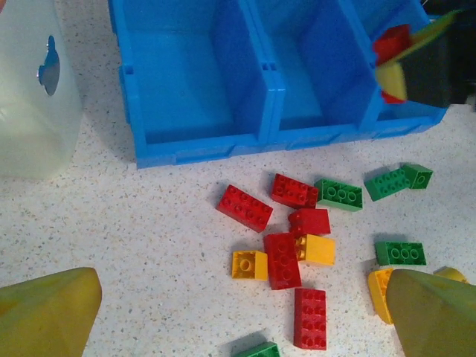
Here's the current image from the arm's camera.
[request] Horizontally in the image, which side of the green lego at (385, 185) is the gripper on? Answer in JSON.
[reply] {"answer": "left"}
[request] Camera stays still; the green brick at (338, 195) moves. Right or left to be horizontally centred? Answer in JSON.
[reply] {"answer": "left"}
[request] In the picture, would the green lego at (385, 185) be moved right or left to get to the blue tray at (225, 78)? Answer in JSON.
[reply] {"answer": "left"}
